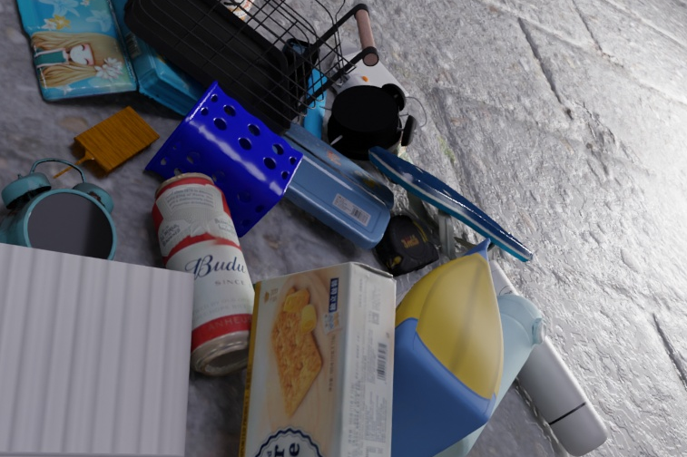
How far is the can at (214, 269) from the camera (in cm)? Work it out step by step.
Endpoints: (182, 173), (236, 370)
True size ≈ 17.4 cm
Size in pixels = √((236 - 182)² + (370 - 173)²) = 204 px
Focal length ≈ 830 px
Distance from the camera = focal length × true size / size in pixels = 830 × 17.4 / 204 = 70.8 cm
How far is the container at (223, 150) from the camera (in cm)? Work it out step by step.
Endpoints: (177, 125), (276, 204)
True size ≈ 12.1 cm
Size in pixels = √((276 - 177)² + (204 - 125)²) = 127 px
Distance from the camera = focal length × true size / size in pixels = 830 × 12.1 / 127 = 79.1 cm
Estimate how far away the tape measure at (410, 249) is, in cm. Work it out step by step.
Endpoints: (391, 215), (423, 268)
True size ≈ 6.8 cm
Size in pixels = √((423 - 391)² + (268 - 215)²) = 62 px
Distance from the camera = focal length × true size / size in pixels = 830 × 6.8 / 62 = 91.0 cm
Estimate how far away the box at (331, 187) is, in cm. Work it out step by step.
Endpoints: (283, 138), (391, 212)
True size ≈ 14.1 cm
Size in pixels = √((391 - 283)² + (212 - 138)²) = 131 px
Distance from the camera = focal length × true size / size in pixels = 830 × 14.1 / 131 = 89.3 cm
